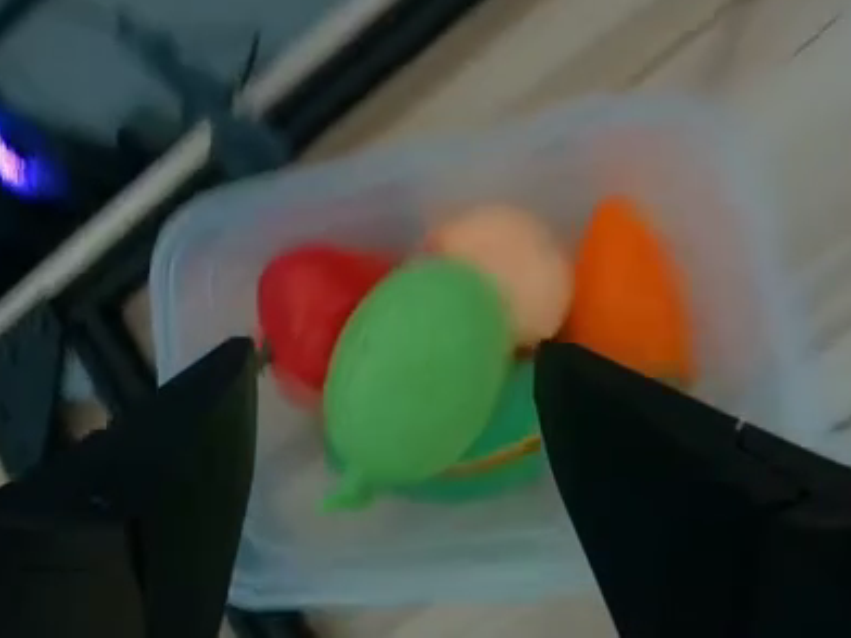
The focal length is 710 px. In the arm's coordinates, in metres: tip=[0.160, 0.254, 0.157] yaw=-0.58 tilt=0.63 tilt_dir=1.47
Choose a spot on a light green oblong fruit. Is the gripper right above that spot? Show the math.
Light green oblong fruit: pixel (413, 367)
Where the gripper would land: (485, 385)
Gap right in the image ≈ -0.018 m
Gap up in the image ≈ 0.005 m
Image right, in the arm's axes = (cos(yaw), sin(yaw)) = (cos(-0.58), sin(-0.58)) = (0.836, -0.548)
Image up, in the arm's axes = (-sin(yaw), cos(yaw)) = (0.548, 0.836)
Move = gap right * image right + gap up * image up = -0.018 * (0.836, -0.548) + 0.005 * (0.548, 0.836) = (-0.012, 0.014) m
Target = tip + move = (0.160, 0.254) + (-0.012, 0.014) = (0.148, 0.268) m
Length of the move = sqrt((-0.012)^2 + 0.014^2) = 0.018 m
Lined up (within 0.02 m)? 0.018 < 0.02, so yes
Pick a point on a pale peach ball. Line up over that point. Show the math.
Pale peach ball: pixel (509, 259)
Where the gripper would land: (485, 385)
Gap right in the image ≈ 0.007 m
Gap up in the image ≈ 0.042 m
Image right, in the arm's axes = (cos(yaw), sin(yaw)) = (cos(-0.58), sin(-0.58)) = (0.836, -0.548)
Image up, in the arm's axes = (-sin(yaw), cos(yaw)) = (0.548, 0.836)
Move = gap right * image right + gap up * image up = 0.007 * (0.836, -0.548) + 0.042 * (0.548, 0.836) = (0.029, 0.031) m
Target = tip + move = (0.160, 0.254) + (0.029, 0.031) = (0.189, 0.285) m
Length of the move = sqrt(0.029^2 + 0.031^2) = 0.042 m
Lined up before the move (within 0.02 m)? 0.042 >= 0.02, so no
